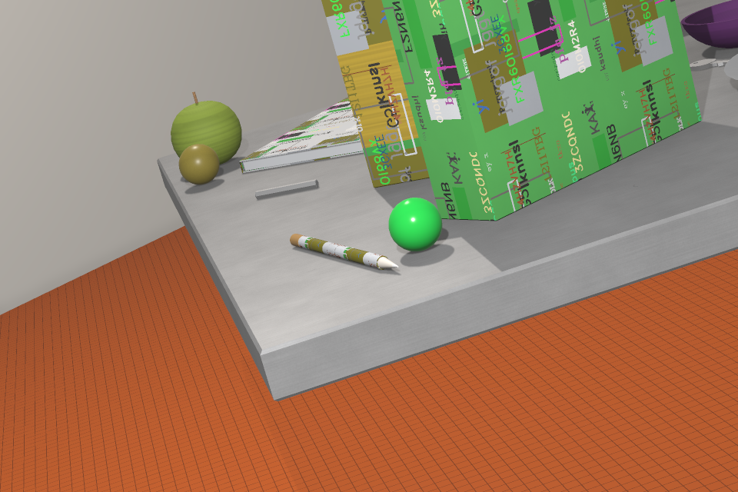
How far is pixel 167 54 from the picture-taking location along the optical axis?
15.535 ft

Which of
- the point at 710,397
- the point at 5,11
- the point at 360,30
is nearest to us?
the point at 360,30

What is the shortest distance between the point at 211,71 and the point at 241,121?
18.5 centimetres

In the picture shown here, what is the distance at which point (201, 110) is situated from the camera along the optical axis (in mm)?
1401

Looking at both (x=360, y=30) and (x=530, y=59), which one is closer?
(x=530, y=59)

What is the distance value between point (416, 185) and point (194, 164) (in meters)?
0.272

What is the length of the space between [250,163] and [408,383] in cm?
158.9

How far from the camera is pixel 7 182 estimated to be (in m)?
4.329

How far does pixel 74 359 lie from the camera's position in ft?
12.061

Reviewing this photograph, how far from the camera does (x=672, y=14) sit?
3.496 feet

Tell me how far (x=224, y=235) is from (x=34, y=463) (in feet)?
6.611

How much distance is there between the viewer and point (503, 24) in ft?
3.207

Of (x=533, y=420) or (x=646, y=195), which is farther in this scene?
(x=533, y=420)

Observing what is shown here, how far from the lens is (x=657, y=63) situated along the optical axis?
1.059 meters

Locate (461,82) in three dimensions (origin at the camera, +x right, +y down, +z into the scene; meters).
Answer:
(0.055, -0.097, 0.959)

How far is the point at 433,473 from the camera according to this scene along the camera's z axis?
2.483 metres

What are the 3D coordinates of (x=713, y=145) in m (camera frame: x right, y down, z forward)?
(0.217, -0.063, 1.014)
